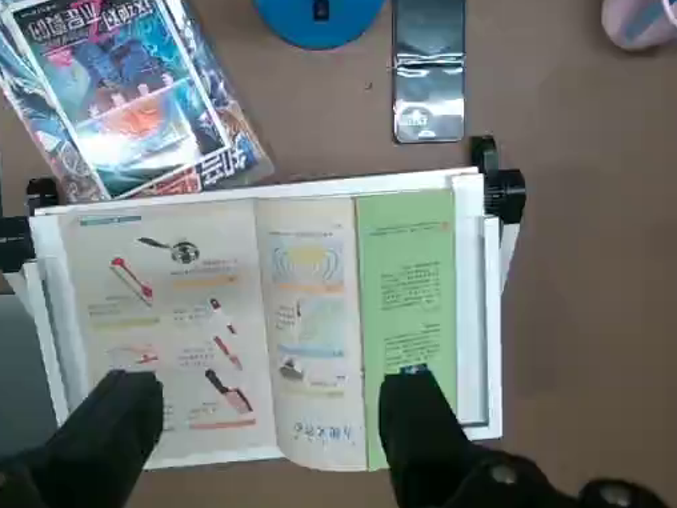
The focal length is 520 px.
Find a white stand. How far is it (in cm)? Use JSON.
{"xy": [495, 296], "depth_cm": 46.1}
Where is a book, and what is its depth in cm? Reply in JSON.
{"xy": [275, 310], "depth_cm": 44.7}
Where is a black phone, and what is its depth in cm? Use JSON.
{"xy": [427, 58], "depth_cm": 53.9}
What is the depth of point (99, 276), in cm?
45.1
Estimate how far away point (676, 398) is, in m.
0.621
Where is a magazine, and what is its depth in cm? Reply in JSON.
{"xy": [115, 58], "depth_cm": 51.7}
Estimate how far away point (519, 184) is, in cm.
43.5
